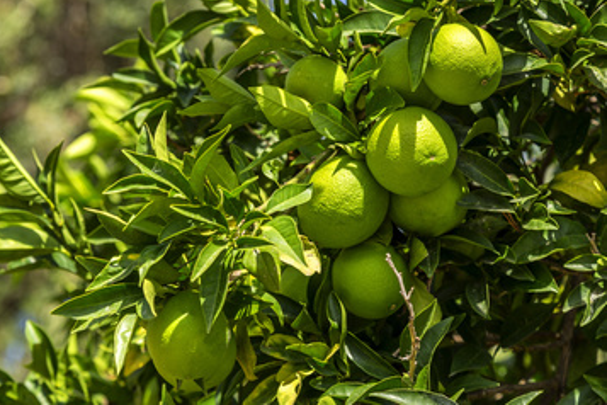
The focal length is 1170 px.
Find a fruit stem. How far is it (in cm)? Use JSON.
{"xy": [410, 320], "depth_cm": 78.9}
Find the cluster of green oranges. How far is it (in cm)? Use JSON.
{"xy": [357, 198], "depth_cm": 82.3}
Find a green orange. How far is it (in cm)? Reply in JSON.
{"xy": [189, 342], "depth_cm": 81.4}
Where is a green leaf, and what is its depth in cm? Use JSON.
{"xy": [11, 244], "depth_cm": 98.2}
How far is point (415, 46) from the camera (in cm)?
81.0
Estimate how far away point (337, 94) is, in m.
0.859
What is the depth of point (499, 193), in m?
0.830
